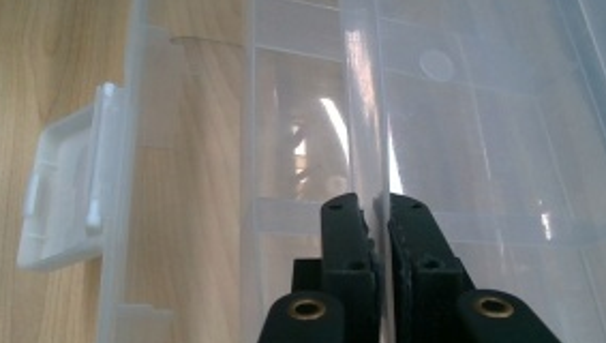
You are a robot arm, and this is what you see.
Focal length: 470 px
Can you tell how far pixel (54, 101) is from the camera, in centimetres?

about 28.8 centimetres

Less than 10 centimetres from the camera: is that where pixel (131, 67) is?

no

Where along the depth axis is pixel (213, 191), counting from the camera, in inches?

about 11.4 inches

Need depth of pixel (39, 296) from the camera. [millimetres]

about 237 millimetres

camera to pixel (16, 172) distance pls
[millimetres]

about 262 millimetres

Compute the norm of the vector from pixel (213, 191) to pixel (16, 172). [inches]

about 4.1 inches

